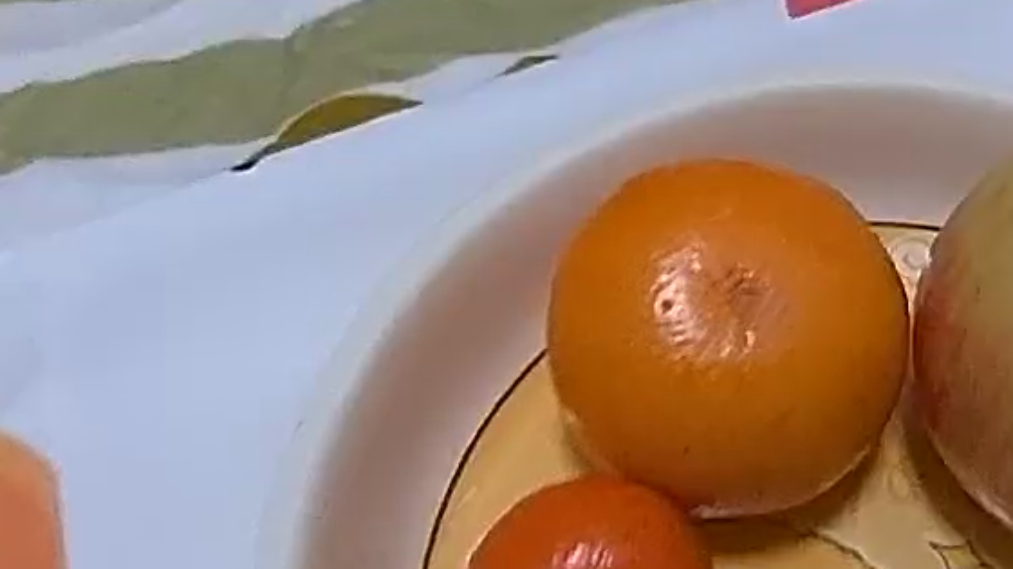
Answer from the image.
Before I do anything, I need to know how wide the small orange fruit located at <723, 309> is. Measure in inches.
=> I'd estimate 2.2 inches.
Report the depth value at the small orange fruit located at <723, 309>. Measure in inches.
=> Estimated at 6.2 inches.
